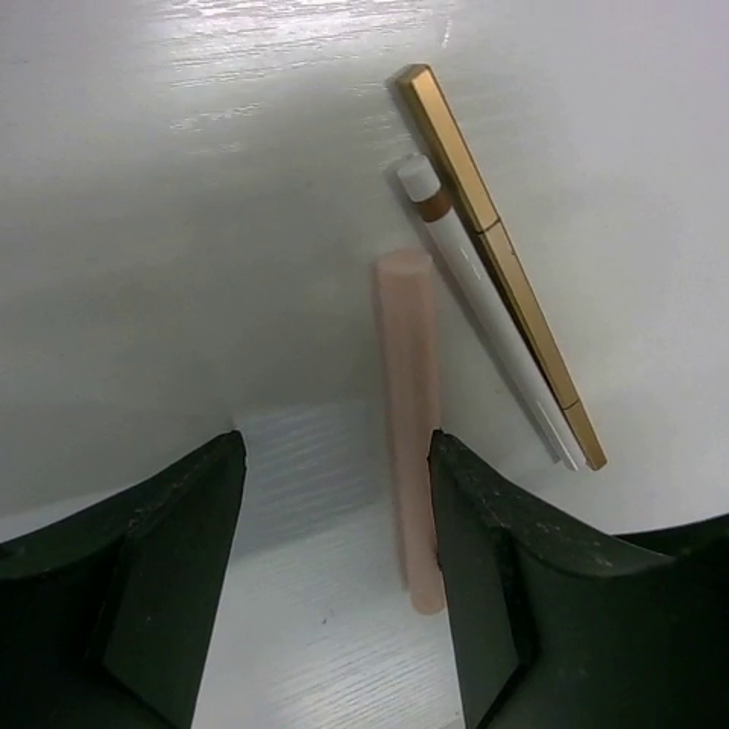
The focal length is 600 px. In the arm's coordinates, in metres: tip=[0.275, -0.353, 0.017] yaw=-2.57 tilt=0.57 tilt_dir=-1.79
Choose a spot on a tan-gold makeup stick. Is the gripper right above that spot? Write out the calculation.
Tan-gold makeup stick: pixel (418, 84)
Where the gripper would land: (318, 422)
Gap right in the image ≈ 0.022 m
Gap up in the image ≈ 0.080 m
Image right, in the arm's axes = (cos(yaw), sin(yaw)) = (cos(-2.57), sin(-2.57)) = (-0.841, -0.541)
Image up, in the arm's axes = (-sin(yaw), cos(yaw)) = (0.541, -0.841)
Move = gap right × image right + gap up × image up = 0.022 × (-0.841, -0.541) + 0.080 × (0.541, -0.841) = (0.025, -0.079) m
Target = tip + move = (0.275, -0.353) + (0.025, -0.079) = (0.300, -0.432) m
Distance to move = √(0.025² + (-0.079)²) = 0.083 m
Lined up (within 0.02 m)? 0.083 ≥ 0.02, so no
